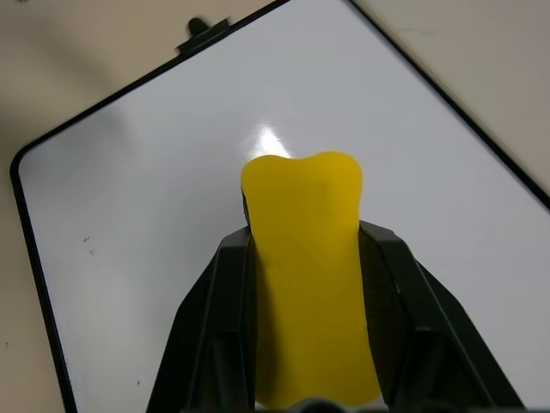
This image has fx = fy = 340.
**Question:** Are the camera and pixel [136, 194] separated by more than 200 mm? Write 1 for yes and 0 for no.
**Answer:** 0

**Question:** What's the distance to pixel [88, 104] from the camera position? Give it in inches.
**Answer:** Roughly 7.2 in from the viewpoint.

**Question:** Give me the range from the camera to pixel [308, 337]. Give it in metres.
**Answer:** Somewhere near 0.084 m.

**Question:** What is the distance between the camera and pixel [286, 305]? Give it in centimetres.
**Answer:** Looks like 8.6 cm.

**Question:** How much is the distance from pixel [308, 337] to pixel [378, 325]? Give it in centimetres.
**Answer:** It's about 1.8 cm.

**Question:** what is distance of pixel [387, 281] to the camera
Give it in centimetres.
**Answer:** That's 7.1 cm.

